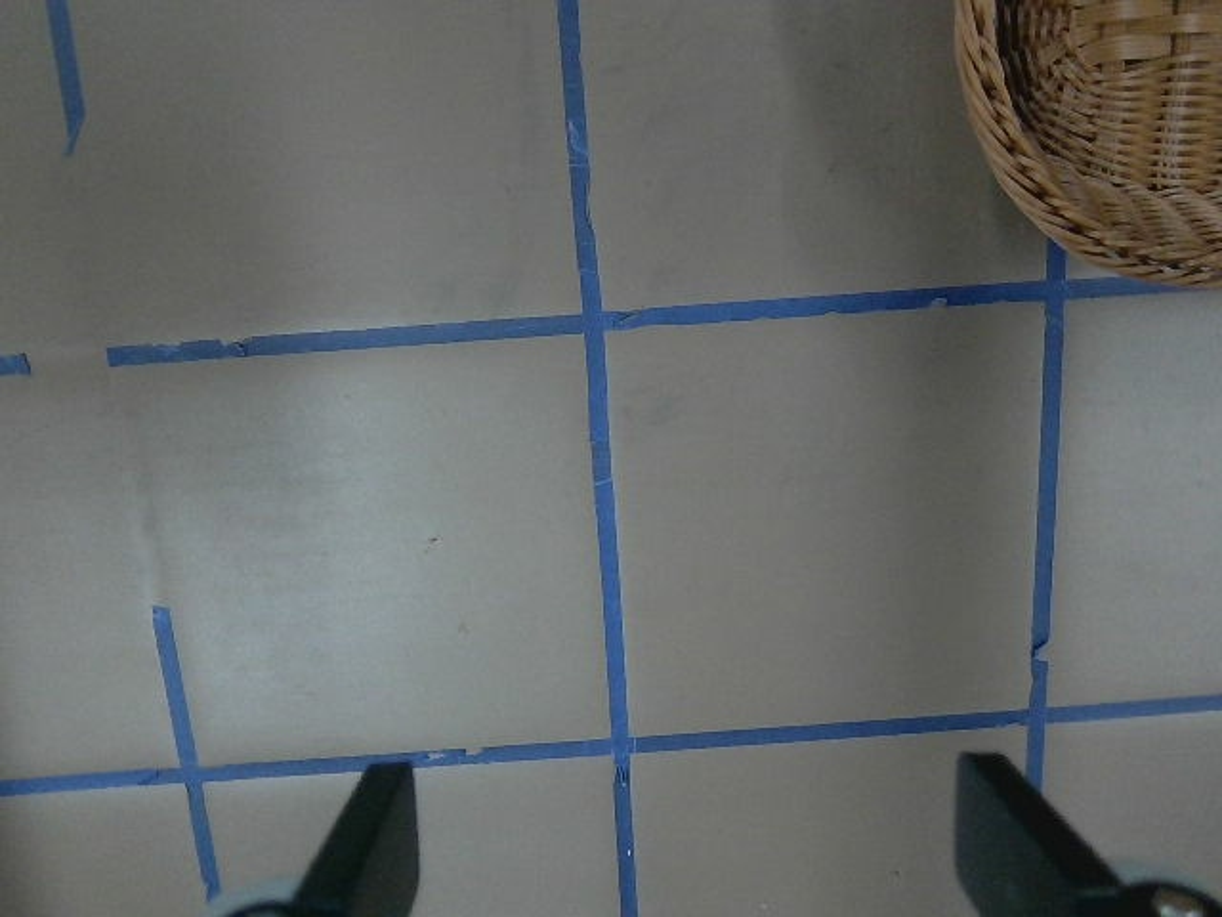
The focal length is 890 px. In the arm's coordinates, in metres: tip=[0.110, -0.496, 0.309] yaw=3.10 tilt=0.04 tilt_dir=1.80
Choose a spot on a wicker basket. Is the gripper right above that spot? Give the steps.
Wicker basket: pixel (1093, 94)
Spot straight below the gripper: (632, 480)
Offset right in the image ~ 0.221 m
Offset up in the image ~ 0.185 m
Image right, in the arm's axes = (cos(yaw), sin(yaw)) = (cos(3.10), sin(3.10)) = (-0.999, 0.042)
Image up, in the arm's axes = (-sin(yaw), cos(yaw)) = (-0.042, -0.999)
Move = offset right * image right + offset up * image up = 0.221 * (-0.999, 0.042) + 0.185 * (-0.042, -0.999) = (-0.229, -0.176) m
Goal = tip + move = (0.110, -0.496) + (-0.229, -0.176) = (-0.119, -0.672) m
Length of the move = sqrt((-0.229)**2 + (-0.176)**2) = 0.289 m
Lined up (within 0.02 m)? 0.289 >= 0.02, so no
